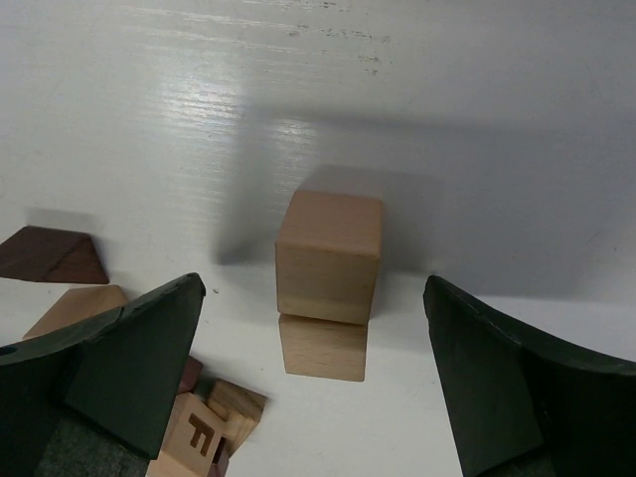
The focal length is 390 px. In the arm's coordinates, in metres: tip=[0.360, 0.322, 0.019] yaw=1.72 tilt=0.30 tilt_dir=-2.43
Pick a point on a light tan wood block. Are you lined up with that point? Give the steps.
Light tan wood block: at (321, 348)
Spot straight below the gripper: (312, 285)
Gap right in the image ≈ 0.008 m
Gap up in the image ≈ -0.007 m
Image right, in the arm's axes = (cos(yaw), sin(yaw)) = (cos(1.72), sin(1.72)) = (-0.149, 0.989)
Image up, in the arm's axes = (-sin(yaw), cos(yaw)) = (-0.989, -0.149)
Move = gap right × image right + gap up × image up = 0.008 × (-0.149, 0.989) + (-0.007) × (-0.989, -0.149) = (0.006, 0.009) m
New position = tip + move = (0.360, 0.322) + (0.006, 0.009) = (0.366, 0.331) m
Length of the move = √(0.006² + 0.009²) = 0.011 m
Lined up (within 0.02 m)? 0.011 < 0.02, so yes
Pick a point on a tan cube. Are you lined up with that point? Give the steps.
Tan cube: at (330, 236)
Spot straight below the gripper: (312, 285)
Gap right in the image ≈ 0.010 m
Gap up in the image ≈ 0.035 m
Image right, in the arm's axes = (cos(yaw), sin(yaw)) = (cos(1.72), sin(1.72)) = (-0.149, 0.989)
Image up, in the arm's axes = (-sin(yaw), cos(yaw)) = (-0.989, -0.149)
Move = gap right × image right + gap up × image up = 0.010 × (-0.149, 0.989) + 0.035 × (-0.989, -0.149) = (-0.036, 0.005) m
New position = tip + move = (0.360, 0.322) + (-0.036, 0.005) = (0.324, 0.327) m
Length of the move = √((-0.036)² + 0.005²) = 0.036 m
Lined up (within 0.02 m)? 0.036 ≥ 0.02, so no
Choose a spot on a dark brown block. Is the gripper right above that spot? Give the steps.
Dark brown block: at (52, 255)
Spot straight below the gripper: (312, 285)
Gap right in the image ≈ -0.100 m
Gap up in the image ≈ 0.010 m
Image right, in the arm's axes = (cos(yaw), sin(yaw)) = (cos(1.72), sin(1.72)) = (-0.149, 0.989)
Image up, in the arm's axes = (-sin(yaw), cos(yaw)) = (-0.989, -0.149)
Move = gap right × image right + gap up × image up = -0.100 × (-0.149, 0.989) + 0.010 × (-0.989, -0.149) = (0.005, -0.100) m
New position = tip + move = (0.360, 0.322) + (0.005, -0.100) = (0.365, 0.222) m
Length of the move = √(0.005² + (-0.100)²) = 0.100 m
Lined up (within 0.02 m)? 0.100 ≥ 0.02, so no
